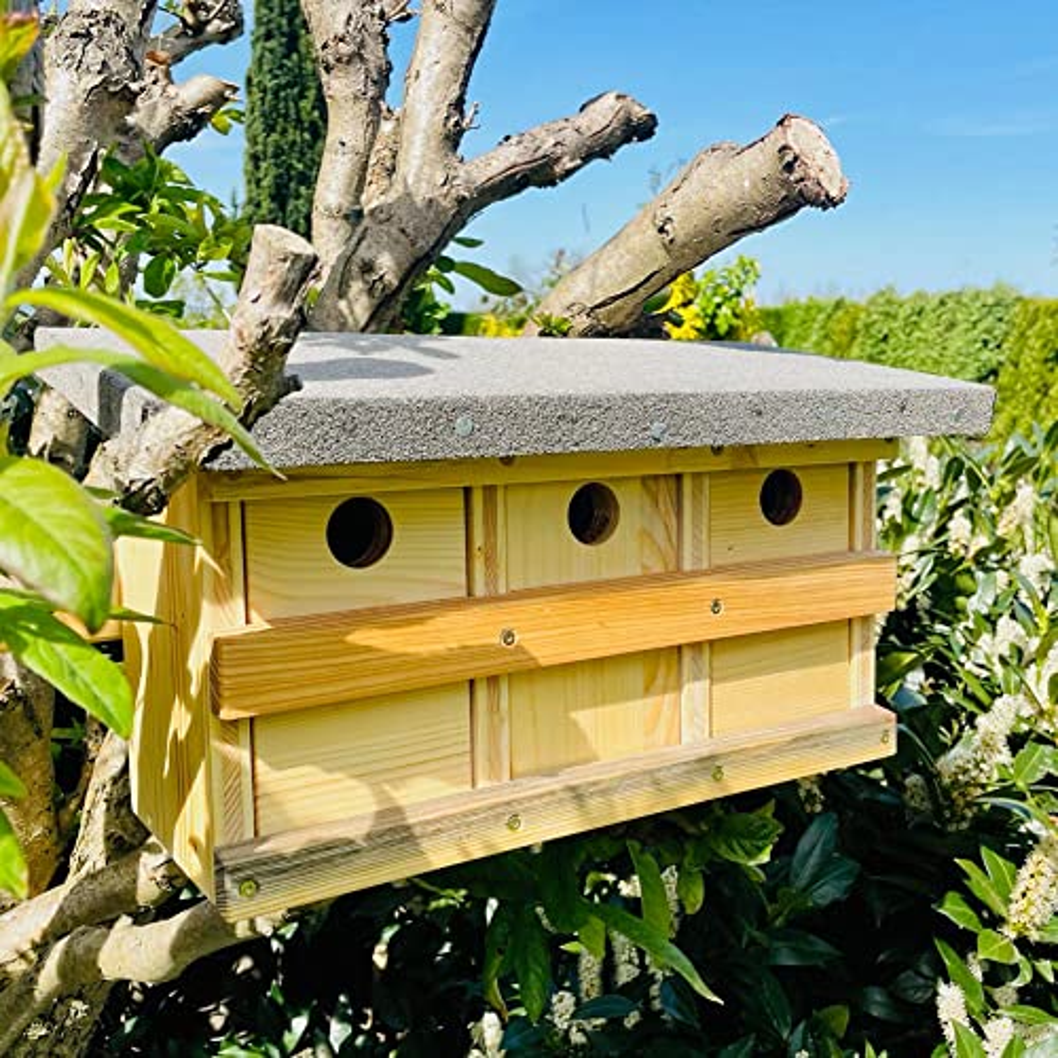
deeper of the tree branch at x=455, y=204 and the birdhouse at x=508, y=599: the tree branch
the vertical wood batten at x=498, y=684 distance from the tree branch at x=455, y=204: 16.8 inches
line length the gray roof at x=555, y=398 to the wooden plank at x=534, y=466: 2.4 inches
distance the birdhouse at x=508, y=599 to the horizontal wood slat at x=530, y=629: 0.8 inches
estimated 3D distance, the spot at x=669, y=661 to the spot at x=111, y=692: 16.6 inches
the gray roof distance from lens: 36.7 inches
